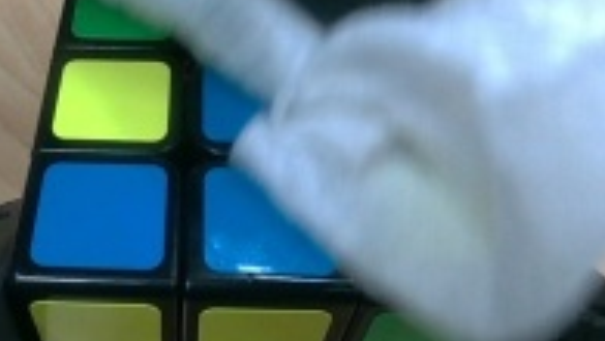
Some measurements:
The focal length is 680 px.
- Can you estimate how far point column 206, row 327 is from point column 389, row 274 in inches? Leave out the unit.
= 0.7
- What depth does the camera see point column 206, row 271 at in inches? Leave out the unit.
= 2.4
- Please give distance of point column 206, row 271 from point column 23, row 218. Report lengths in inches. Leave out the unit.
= 0.7
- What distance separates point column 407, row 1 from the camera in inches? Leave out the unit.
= 2.9
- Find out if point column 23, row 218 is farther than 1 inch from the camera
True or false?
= True
